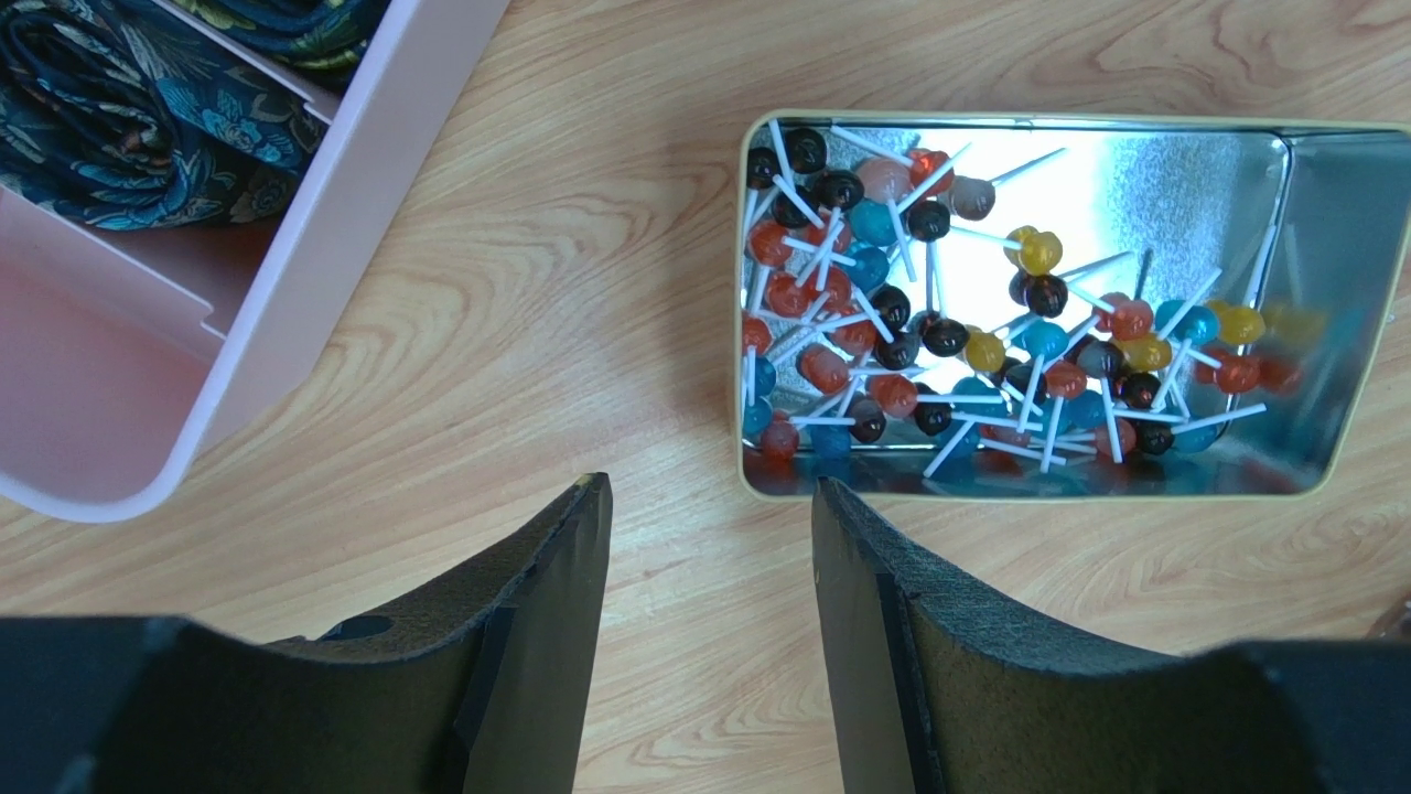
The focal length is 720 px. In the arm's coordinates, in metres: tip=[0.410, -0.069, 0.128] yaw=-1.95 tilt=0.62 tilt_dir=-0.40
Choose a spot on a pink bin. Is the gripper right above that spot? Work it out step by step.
Pink bin: at (249, 332)
Spot straight below the gripper: (711, 375)
Error right in the image ≈ -0.111 m
Error up in the image ≈ 0.029 m
Image right, in the arm's axes = (cos(yaw), sin(yaw)) = (cos(-1.95), sin(-1.95)) = (-0.370, -0.929)
Image up, in the arm's axes = (-sin(yaw), cos(yaw)) = (0.929, -0.370)
Move = error right · image right + error up · image up = -0.111 · (-0.370, -0.929) + 0.029 · (0.929, -0.370) = (0.068, 0.092) m
Target = tip + move = (0.410, -0.069) + (0.068, 0.092) = (0.478, 0.023) m
Length of the move = √(0.068² + 0.092²) = 0.114 m
Lined up (within 0.02 m)? 0.114 ≥ 0.02, so no
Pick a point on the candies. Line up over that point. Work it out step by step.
Candies: at (927, 332)
Spot straight below the gripper: (711, 375)
Error right in the image ≈ 0.075 m
Error up in the image ≈ 0.018 m
Image right, in the arm's axes = (cos(yaw), sin(yaw)) = (cos(-1.95), sin(-1.95)) = (-0.370, -0.929)
Image up, in the arm's axes = (-sin(yaw), cos(yaw)) = (0.929, -0.370)
Move = error right · image right + error up · image up = 0.075 · (-0.370, -0.929) + 0.018 · (0.929, -0.370) = (-0.011, -0.076) m
Target = tip + move = (0.410, -0.069) + (-0.011, -0.076) = (0.399, -0.145) m
Length of the move = √((-0.011)² + (-0.076)²) = 0.077 m
Lined up before moving (within 0.02 m)? 0.077 ≥ 0.02, so no
